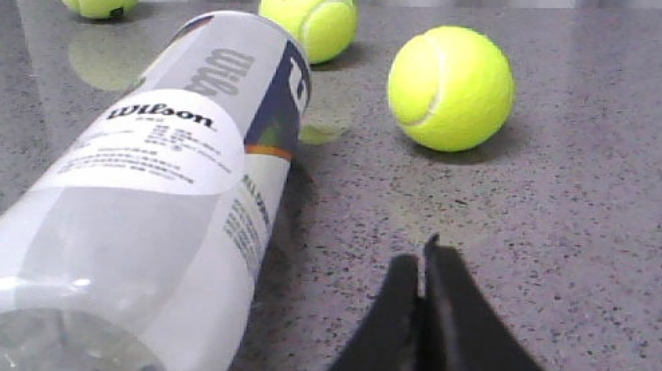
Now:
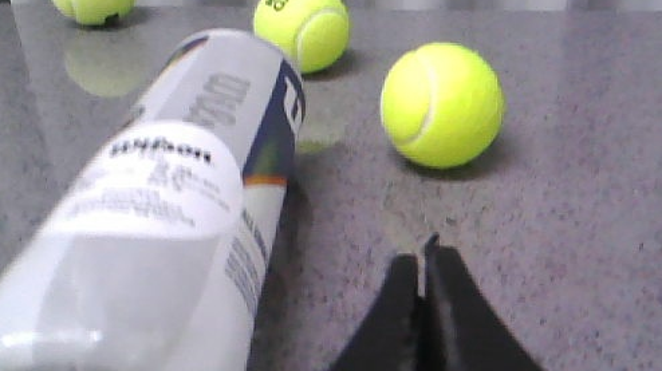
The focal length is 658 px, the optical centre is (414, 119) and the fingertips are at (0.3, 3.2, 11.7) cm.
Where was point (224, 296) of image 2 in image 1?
[223, 252]
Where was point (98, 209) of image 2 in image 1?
[92, 164]
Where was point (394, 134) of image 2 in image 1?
[402, 115]
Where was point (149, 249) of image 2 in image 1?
[144, 202]
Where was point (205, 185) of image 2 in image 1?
[205, 147]
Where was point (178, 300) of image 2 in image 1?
[174, 253]
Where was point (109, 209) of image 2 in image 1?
[103, 165]
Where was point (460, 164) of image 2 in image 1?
[469, 147]
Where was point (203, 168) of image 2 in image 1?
[203, 132]
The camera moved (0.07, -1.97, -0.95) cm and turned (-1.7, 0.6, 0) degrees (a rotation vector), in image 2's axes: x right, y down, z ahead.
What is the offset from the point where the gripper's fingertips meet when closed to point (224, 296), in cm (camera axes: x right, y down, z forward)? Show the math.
Match in image 1: (223, 252)
Lens distortion: small
Without the rotation = (223, 252) rotated by (1.7, -0.6, 0) degrees = (217, 232)
Shift in y = 232 - 296 = -64 px
Pixels from centre = 232 - 119 = 113 px
Depth = (focal length * move down - pixels from centre * move ahead) / shift = (658 * (-1.97) - 113 * (-0.95)) / (-64) = (-1296.26 - (-107.35)) / (-64) = -1188.91 / (-64) = 18.6 cm
Right of the camera = (x - centre x) * depth / focal length = (224 - 414) * 18.6 / 658 = -5.4 cm
Down from the camera = (y - centre y) * depth / focal length = (296 - 119) * 18.6 / 658 = 5.0 cm
Offset = (right, down, depth) - fingertips = (-5.4, 5.0, 18.6) - (0.3, 3.2, 11.7) = (-5.7, 1.8, 6.9) cm
Between the fingers? no
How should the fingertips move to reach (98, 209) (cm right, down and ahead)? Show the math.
Match in image 1: (92, 164)
Lens distortion: small
Without the rotation = (92, 164) rotated by (1.7, -0.6, 0) degrees = (84, 145)
Shift in y = 145 - 209 = -64 px
Pixels from centre = 145 - 119 = 26 px
Depth = (focal length * move down - pixels from centre * move ahead) / shift = (658 * (-1.97) - 26 * (-0.95)) / (-64) = (-1296.26 - (-24.7)) / (-64) = -1271.56 / (-64) = 19.9 cm
Right of the camera = (x - centre x) * depth / focal length = (98 - 414) * 19.9 / 658 = -9.6 cm
Down from the camera = (y - centre y) * depth / focal length = (209 - 119) * 19.9 / 658 = 2.7 cm
Offset = (right, down, depth) - fingertips = (-9.6, 2.7, 19.9) - (0.3, 3.2, 11.7) = (-9.9, -0.5, 8.2) cm
Between the fingers? no
